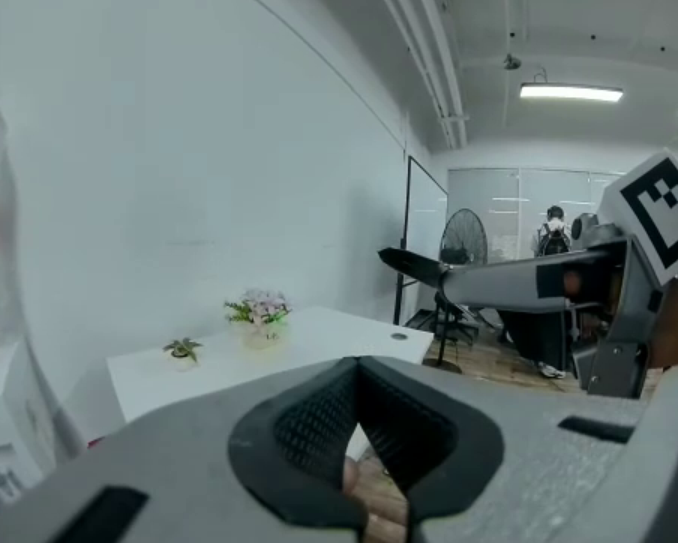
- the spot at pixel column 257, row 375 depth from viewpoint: 54.6 centimetres
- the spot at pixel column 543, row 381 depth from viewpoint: 148.5 centimetres
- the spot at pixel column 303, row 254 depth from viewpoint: 115.0 centimetres
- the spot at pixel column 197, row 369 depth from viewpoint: 52.2 centimetres
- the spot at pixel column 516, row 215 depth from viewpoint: 267.2 centimetres
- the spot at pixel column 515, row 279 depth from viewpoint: 11.3 centimetres
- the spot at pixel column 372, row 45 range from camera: 143.8 centimetres
